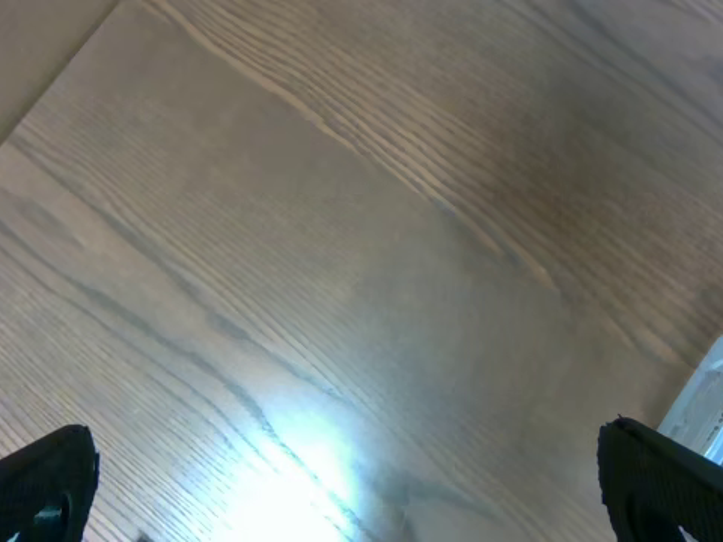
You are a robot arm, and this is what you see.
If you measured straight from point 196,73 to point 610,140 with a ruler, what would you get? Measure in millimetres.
394
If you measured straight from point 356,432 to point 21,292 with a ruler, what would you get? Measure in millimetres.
341
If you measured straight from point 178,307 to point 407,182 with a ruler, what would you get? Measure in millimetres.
237
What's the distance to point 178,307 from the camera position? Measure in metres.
0.446
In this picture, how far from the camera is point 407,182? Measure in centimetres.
44.5
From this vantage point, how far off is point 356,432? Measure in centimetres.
41.8
